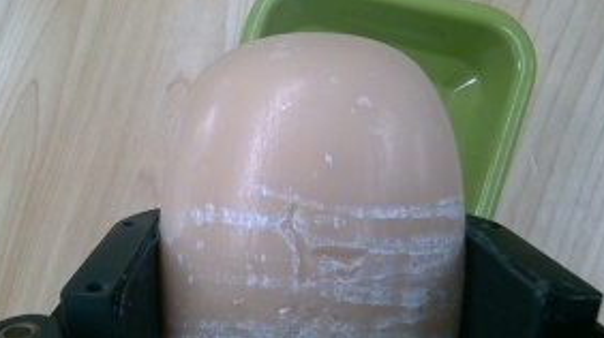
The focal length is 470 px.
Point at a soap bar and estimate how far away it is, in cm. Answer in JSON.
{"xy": [311, 223], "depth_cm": 7.2}
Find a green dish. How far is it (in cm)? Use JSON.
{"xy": [465, 41], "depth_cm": 15.2}
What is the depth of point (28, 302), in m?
0.196
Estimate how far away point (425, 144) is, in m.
0.076
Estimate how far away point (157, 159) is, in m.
0.191
